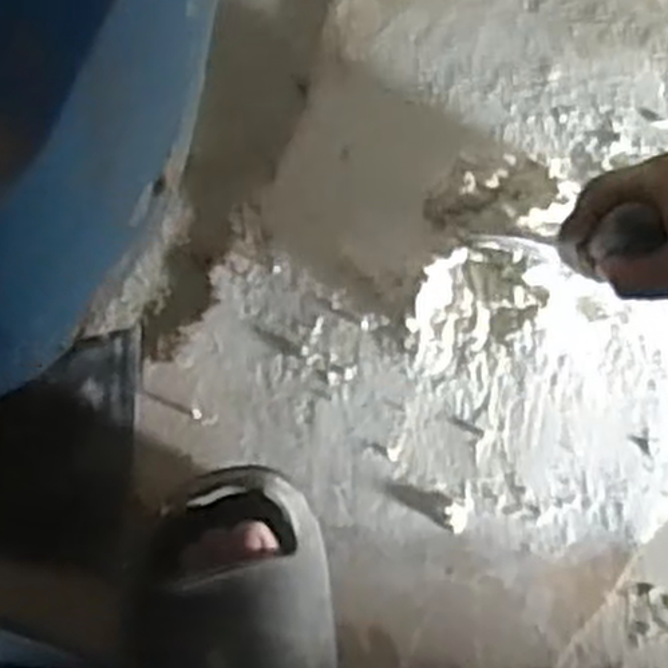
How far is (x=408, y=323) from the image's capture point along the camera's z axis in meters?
0.675

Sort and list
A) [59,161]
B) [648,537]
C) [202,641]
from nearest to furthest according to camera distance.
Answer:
[59,161] → [202,641] → [648,537]

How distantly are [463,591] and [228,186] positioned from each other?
293 millimetres

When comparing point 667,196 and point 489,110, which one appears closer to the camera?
point 667,196

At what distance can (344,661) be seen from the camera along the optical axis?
662 millimetres

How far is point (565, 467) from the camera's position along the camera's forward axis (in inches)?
26.70

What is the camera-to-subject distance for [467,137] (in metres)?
0.701

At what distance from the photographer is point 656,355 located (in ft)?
2.244

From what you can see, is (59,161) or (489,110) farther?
(489,110)

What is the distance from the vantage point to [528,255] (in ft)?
2.171

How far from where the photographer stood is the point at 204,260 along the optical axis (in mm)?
695

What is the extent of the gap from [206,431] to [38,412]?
0.104 m

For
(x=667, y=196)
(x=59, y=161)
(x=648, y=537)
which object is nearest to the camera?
(x=59, y=161)

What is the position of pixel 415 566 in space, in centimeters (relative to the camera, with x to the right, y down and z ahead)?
(5.0, 13.9, 67.3)

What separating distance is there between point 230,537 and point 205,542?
0.69 inches

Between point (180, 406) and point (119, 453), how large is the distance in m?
0.046

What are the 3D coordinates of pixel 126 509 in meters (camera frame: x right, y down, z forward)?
(-0.125, 0.104, 0.673)

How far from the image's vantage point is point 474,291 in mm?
680

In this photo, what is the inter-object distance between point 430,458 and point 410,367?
0.057m

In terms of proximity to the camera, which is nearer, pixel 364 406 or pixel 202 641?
pixel 202 641

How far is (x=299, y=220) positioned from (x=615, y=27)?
0.843 feet

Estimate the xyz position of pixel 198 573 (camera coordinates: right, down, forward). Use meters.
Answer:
(-0.077, 0.135, 0.638)

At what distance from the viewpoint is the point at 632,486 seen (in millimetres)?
678
